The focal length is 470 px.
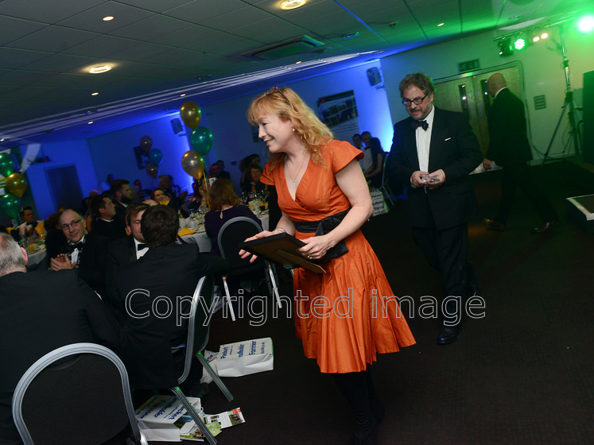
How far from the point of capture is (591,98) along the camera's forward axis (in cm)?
721

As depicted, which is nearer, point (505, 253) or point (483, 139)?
point (505, 253)

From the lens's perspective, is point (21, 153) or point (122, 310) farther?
point (21, 153)

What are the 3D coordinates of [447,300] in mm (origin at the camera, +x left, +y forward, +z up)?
(-986, 3053, -513)

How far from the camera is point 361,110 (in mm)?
11733

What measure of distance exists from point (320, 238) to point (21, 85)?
565cm

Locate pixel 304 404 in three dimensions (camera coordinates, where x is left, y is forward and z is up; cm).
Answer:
(-4, 265, -104)

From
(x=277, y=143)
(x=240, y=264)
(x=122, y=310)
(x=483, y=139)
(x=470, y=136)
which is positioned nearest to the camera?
(x=277, y=143)

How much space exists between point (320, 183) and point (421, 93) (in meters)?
1.39

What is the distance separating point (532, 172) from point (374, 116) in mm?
3983

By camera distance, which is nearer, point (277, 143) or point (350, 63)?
point (277, 143)

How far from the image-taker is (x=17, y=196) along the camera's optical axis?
8.28 m

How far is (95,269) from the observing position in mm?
3488

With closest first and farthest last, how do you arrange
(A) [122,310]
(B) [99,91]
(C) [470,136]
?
(A) [122,310] < (C) [470,136] < (B) [99,91]

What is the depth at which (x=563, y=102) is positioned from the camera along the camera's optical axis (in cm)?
957

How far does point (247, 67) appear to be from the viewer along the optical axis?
7932 millimetres

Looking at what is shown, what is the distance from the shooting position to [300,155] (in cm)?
193

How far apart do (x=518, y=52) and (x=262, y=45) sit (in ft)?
20.2

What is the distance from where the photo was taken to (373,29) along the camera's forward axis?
22.8 feet

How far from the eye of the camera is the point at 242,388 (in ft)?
9.86

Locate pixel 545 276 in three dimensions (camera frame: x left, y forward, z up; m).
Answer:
(-2.01, 3.76, -0.44)

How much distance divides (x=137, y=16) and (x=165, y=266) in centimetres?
274

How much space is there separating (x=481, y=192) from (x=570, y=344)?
6.11 metres
